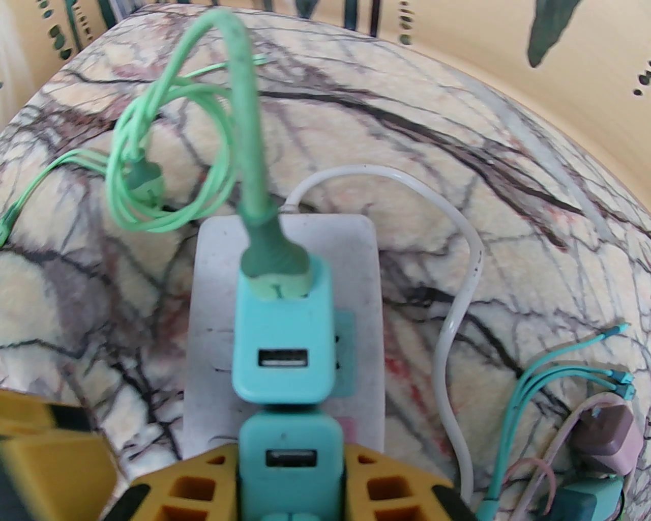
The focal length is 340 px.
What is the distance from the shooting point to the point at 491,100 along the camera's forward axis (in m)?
0.22

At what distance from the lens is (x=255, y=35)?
25.5 centimetres

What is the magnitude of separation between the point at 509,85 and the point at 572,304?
0.21m

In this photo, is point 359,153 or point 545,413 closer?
point 545,413

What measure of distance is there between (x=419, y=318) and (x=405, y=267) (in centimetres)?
2.7

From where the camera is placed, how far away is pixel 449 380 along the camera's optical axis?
14.6 cm

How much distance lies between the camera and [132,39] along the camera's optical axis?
276 mm

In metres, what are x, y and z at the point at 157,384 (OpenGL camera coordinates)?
(-0.066, -0.059, -0.151)

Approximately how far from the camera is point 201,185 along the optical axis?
0.19m

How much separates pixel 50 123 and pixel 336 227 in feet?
0.94

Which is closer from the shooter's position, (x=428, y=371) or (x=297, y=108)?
(x=428, y=371)

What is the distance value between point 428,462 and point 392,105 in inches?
8.70

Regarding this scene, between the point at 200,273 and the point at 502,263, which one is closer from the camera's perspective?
the point at 200,273

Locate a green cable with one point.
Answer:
(245, 127)

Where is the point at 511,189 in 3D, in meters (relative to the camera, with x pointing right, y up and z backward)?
(0.143, 0.049, -0.185)

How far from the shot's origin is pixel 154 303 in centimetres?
16.7

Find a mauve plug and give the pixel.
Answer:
(607, 438)

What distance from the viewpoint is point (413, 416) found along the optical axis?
141 millimetres

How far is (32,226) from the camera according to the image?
19.1 centimetres
